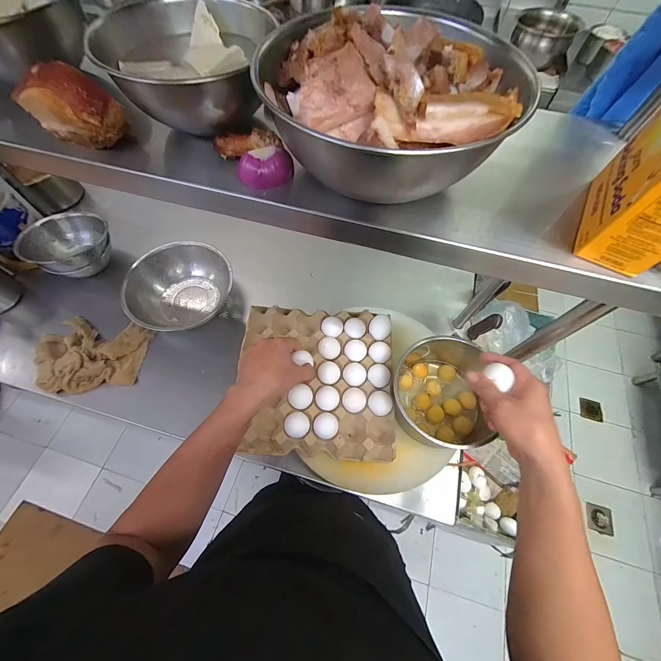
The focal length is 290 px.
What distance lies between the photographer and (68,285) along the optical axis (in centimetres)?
81.4

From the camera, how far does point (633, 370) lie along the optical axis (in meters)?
1.660

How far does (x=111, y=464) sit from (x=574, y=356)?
2770 millimetres

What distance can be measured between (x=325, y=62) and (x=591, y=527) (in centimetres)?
189.4

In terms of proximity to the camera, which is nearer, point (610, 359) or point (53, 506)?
point (53, 506)

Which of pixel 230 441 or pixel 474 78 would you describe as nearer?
pixel 474 78

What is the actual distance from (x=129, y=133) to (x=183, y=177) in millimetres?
75

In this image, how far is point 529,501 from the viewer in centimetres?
33.9

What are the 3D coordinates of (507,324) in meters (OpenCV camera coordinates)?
(0.531, -0.017, 0.885)

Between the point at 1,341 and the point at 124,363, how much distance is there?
0.363 metres

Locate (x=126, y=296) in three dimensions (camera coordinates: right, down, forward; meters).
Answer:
(-0.490, -0.082, 0.710)

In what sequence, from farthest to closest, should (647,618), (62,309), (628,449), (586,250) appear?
(628,449), (647,618), (62,309), (586,250)

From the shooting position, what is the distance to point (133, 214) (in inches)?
37.73

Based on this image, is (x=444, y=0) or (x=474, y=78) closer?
(x=474, y=78)

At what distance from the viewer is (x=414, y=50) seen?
209 millimetres

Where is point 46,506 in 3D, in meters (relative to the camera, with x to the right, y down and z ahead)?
(-1.298, 0.805, 1.348)

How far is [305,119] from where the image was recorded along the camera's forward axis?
8.21 inches

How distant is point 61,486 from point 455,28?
6.694ft

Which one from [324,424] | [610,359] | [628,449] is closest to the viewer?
[324,424]

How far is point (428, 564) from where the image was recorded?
4.008 ft

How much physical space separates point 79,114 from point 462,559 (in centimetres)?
162.7

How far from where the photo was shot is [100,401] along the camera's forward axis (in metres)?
0.692

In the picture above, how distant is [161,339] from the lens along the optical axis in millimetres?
725
